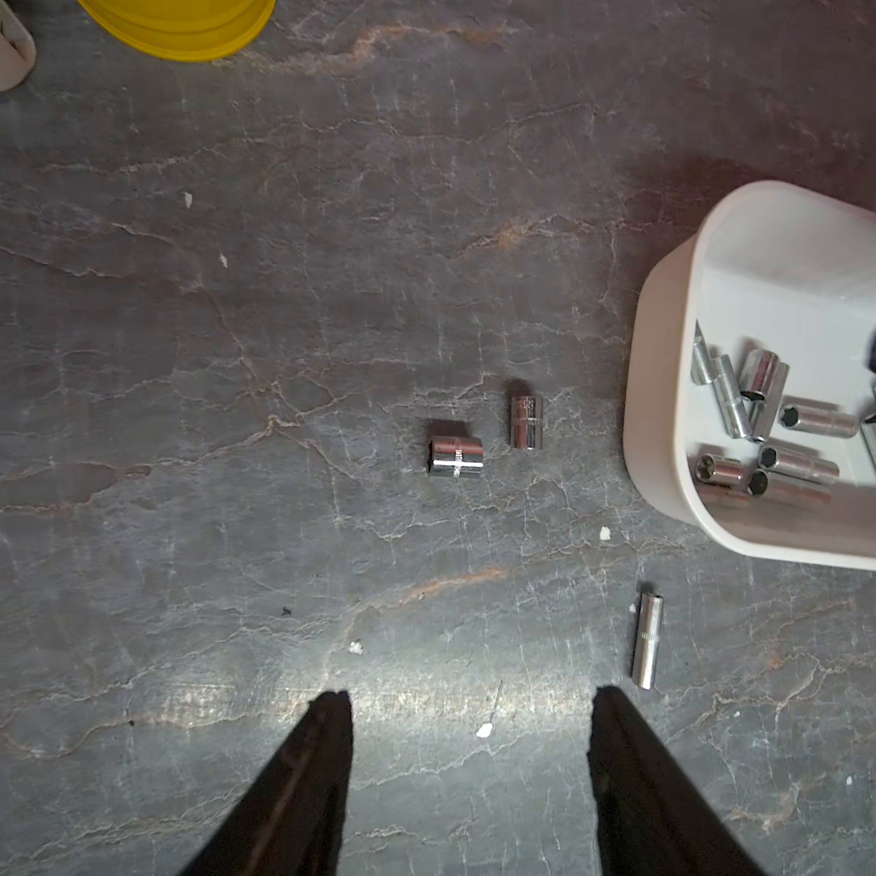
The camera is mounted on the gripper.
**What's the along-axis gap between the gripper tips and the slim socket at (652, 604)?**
roughly 146 mm

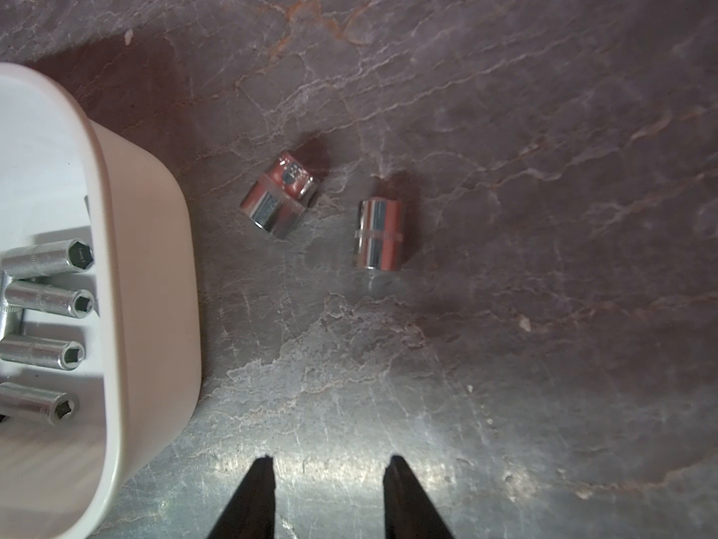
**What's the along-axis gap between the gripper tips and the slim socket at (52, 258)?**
roughly 104 mm

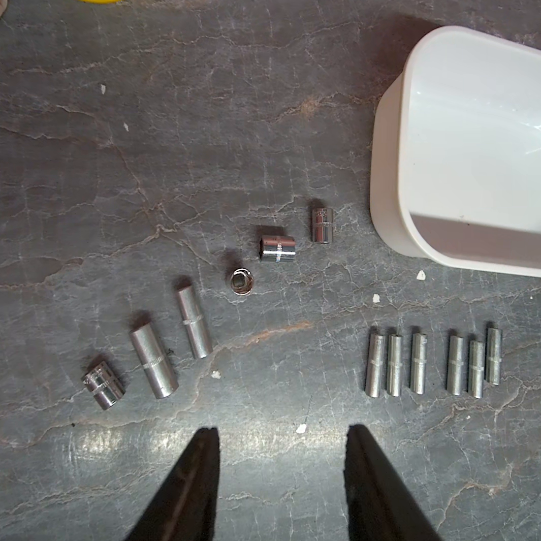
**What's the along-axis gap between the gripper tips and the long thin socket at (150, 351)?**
roughly 116 mm

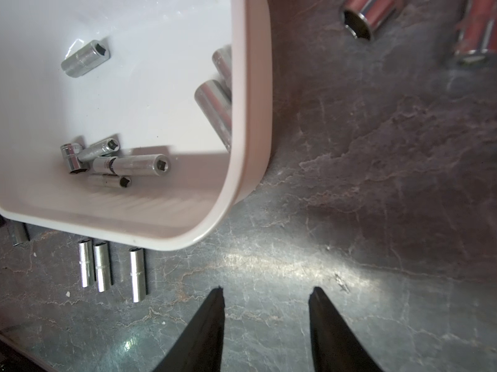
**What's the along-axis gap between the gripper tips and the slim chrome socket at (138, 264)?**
roughly 79 mm

